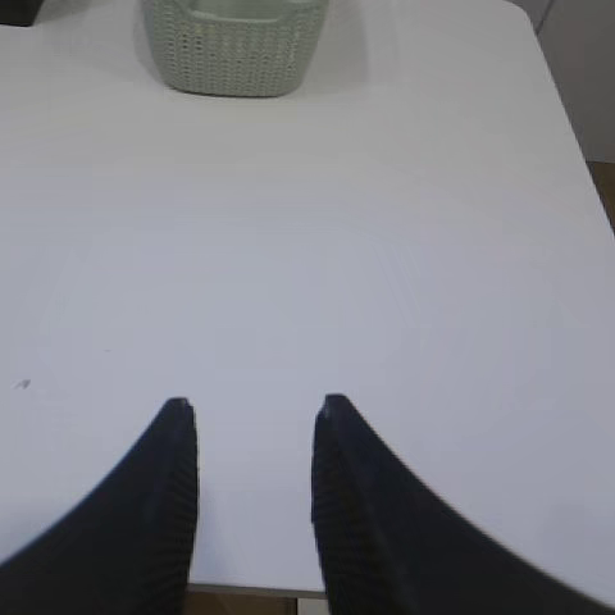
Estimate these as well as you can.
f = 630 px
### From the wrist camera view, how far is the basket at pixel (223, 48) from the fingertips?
About 41.2 cm from the basket at pixel (223, 48).

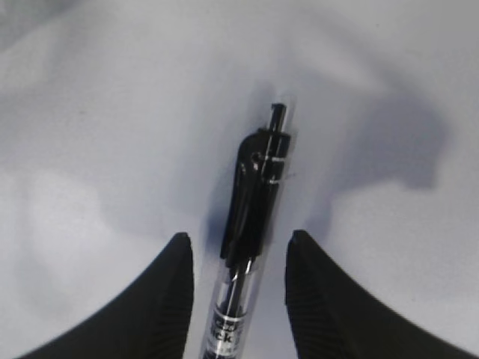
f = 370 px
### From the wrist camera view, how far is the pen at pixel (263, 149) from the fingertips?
About 3.2 cm from the pen at pixel (263, 149).

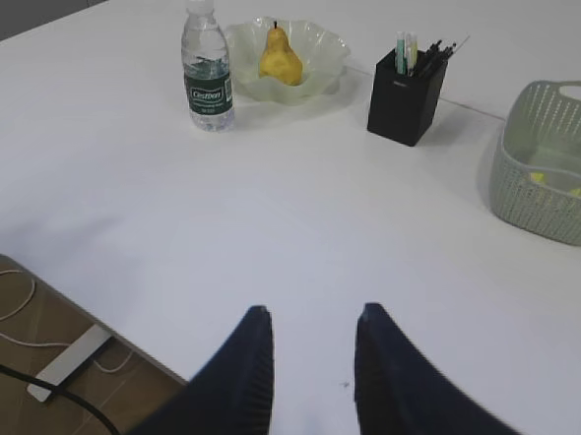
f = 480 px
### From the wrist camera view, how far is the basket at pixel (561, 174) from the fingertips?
About 43.8 cm from the basket at pixel (561, 174).

